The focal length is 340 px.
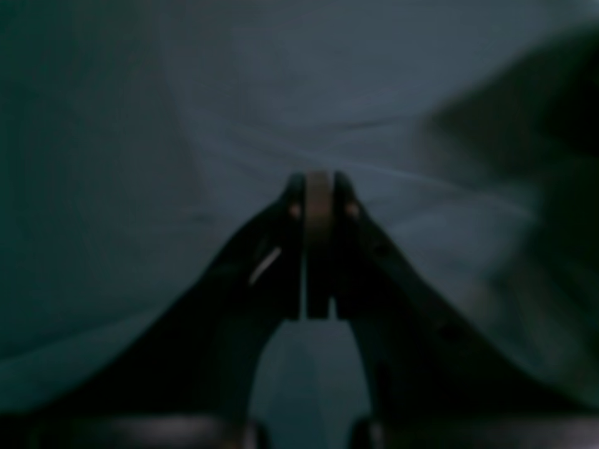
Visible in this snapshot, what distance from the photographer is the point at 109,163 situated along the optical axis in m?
0.203

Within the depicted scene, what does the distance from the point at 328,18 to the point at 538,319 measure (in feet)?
0.668

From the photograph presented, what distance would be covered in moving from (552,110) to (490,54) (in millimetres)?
46

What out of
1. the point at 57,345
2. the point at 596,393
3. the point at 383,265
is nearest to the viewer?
the point at 383,265

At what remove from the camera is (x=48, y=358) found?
0.193 meters

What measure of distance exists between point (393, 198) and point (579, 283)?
10.4 cm

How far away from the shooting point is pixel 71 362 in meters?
0.191

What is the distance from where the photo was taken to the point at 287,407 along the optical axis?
0.572 ft

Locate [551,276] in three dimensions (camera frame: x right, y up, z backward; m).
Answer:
(0.131, -0.027, -0.167)

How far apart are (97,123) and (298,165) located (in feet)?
0.405

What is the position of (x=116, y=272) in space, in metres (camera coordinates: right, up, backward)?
(-0.101, -0.027, -0.194)

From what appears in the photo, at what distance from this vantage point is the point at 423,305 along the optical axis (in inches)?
2.58

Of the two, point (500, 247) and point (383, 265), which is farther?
point (500, 247)

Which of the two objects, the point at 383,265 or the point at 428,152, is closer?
the point at 383,265

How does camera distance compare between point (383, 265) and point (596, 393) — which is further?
point (596, 393)

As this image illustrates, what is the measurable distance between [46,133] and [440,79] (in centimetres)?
23.4

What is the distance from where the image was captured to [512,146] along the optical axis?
178 millimetres

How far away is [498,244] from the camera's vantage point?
17.2 centimetres

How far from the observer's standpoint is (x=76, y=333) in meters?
0.193

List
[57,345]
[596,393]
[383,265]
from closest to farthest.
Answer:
[383,265]
[596,393]
[57,345]

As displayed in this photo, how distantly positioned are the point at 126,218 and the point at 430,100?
18.4 centimetres

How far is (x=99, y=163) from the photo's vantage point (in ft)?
0.669

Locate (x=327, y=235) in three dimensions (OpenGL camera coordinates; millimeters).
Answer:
(9, -3, -101)
